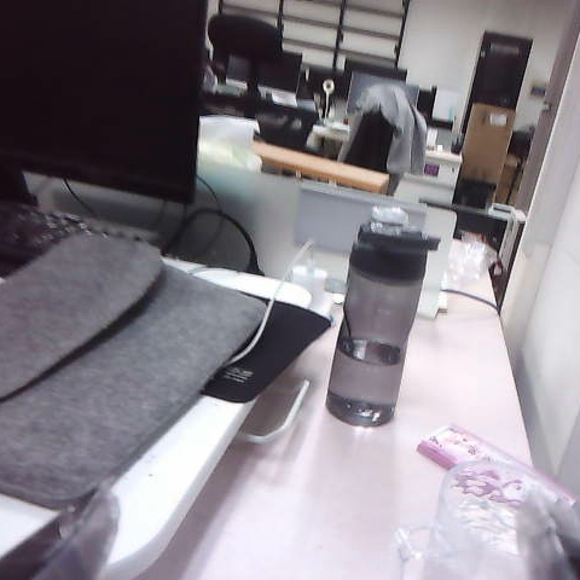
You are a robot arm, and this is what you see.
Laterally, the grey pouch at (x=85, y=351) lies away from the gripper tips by 22 cm left.
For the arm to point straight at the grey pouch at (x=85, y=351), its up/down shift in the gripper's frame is 17 cm down.
